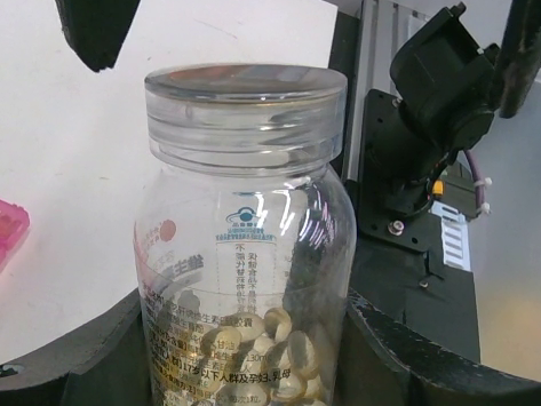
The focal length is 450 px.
Input: Is point (180, 257) nearer the camera than point (387, 277) is?
Output: yes
Input: What's the distance between point (151, 208) and point (458, 235)?
Output: approx. 40.1 centimeters
Input: What is the true 3D distance from point (82, 222) to point (387, 277)?
Output: approx. 25.0 centimeters
Input: dist point (426, 263) to point (268, 398)?
Output: approx. 33.5 centimeters
Input: Tell me if point (426, 263) is nearer to the camera than 70 centimeters.
Output: yes
Input: depth of point (82, 222) relative to point (151, 208), how much more
Output: approx. 23.7 centimeters
Input: What is the depth value of point (268, 398)?
Output: approx. 9.6 centimeters
